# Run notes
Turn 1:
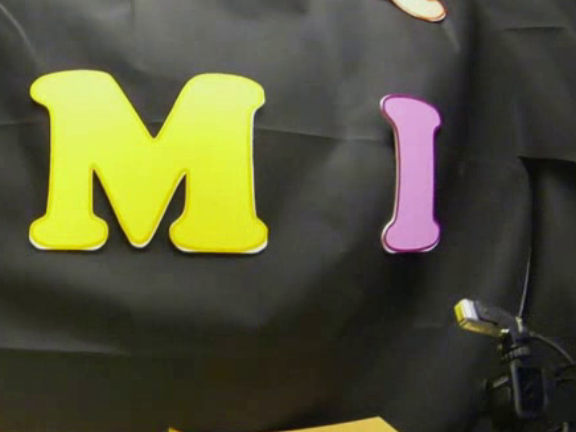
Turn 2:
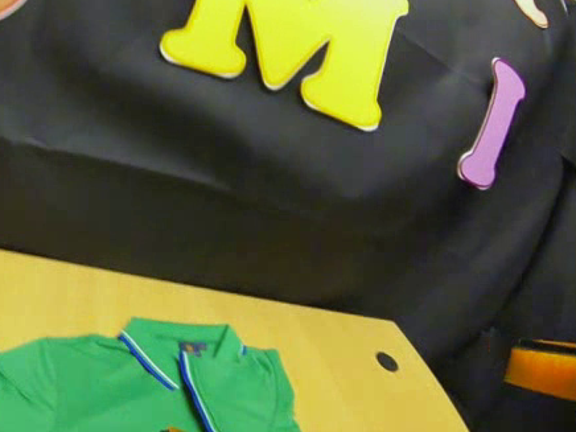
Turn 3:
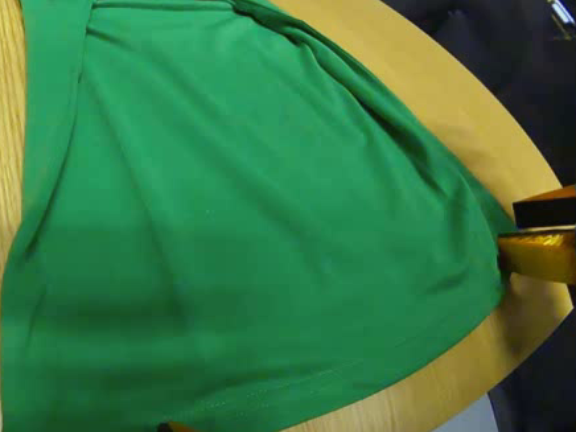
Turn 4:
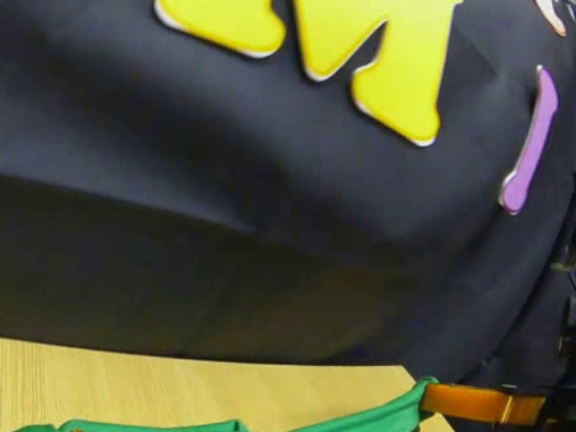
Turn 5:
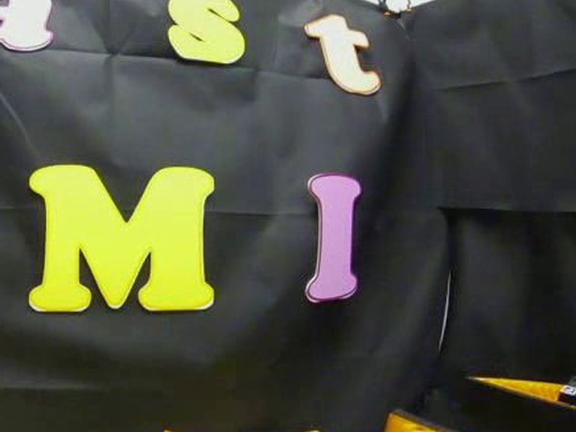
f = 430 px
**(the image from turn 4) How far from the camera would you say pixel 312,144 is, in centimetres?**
39.2 cm

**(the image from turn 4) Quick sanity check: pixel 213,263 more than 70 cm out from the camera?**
no

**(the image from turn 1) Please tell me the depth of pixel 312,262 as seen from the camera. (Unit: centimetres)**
66.2 cm

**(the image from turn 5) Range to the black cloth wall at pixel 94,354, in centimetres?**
62.5 cm

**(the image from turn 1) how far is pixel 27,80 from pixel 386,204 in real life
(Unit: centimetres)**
60.4 cm

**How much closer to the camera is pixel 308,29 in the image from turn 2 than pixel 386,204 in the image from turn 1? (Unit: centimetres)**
12.7 cm

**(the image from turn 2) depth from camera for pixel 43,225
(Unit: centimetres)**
52.0 cm

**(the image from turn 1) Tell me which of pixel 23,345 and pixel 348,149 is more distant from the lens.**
pixel 348,149

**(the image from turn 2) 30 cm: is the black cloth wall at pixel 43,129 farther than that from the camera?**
yes

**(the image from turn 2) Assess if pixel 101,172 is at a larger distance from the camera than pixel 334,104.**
no

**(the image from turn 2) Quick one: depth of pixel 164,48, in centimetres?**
50.2 cm

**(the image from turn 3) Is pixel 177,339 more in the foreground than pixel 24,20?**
yes

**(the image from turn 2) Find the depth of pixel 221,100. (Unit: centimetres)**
56.0 cm

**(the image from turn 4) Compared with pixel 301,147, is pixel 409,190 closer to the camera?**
no

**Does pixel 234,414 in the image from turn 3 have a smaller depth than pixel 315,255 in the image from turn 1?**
yes

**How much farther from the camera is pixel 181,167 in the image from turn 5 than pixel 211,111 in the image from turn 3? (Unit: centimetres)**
54.8 cm

